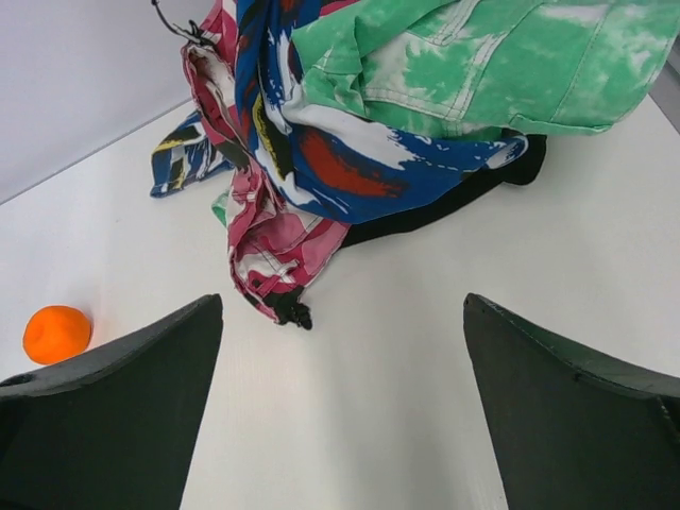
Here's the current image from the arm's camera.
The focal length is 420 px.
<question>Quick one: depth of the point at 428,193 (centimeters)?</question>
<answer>~31.2 cm</answer>
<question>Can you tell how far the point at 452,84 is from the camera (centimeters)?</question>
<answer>~27.7 cm</answer>
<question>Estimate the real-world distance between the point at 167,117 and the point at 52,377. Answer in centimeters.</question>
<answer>~68.1 cm</answer>
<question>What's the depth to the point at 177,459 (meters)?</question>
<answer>~0.111 m</answer>
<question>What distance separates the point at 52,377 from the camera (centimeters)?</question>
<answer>~7.7 cm</answer>
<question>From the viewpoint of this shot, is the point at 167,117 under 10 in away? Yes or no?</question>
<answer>No</answer>
